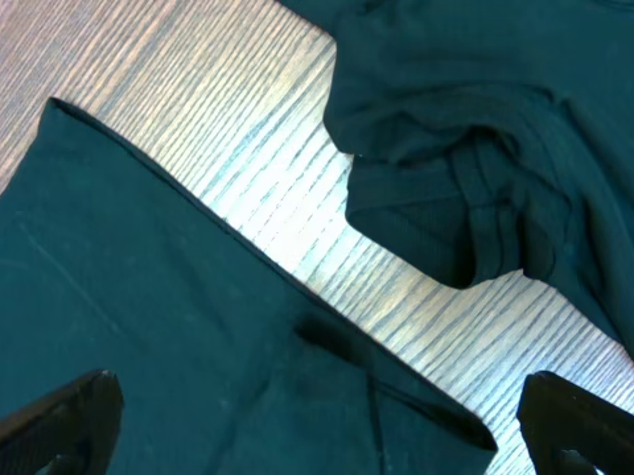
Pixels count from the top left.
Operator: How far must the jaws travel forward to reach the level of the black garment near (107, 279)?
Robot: That'd be 15.6 centimetres.
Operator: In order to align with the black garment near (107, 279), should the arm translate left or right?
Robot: Should be left.
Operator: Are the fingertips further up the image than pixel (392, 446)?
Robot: Yes.
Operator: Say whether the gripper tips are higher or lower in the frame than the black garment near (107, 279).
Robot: In the frame, the gripper tips appear lower than the black garment near (107, 279).
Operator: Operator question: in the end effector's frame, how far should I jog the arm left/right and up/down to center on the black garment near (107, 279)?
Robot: The gripper should go 13.2 centimetres left and 6.3 centimetres down.
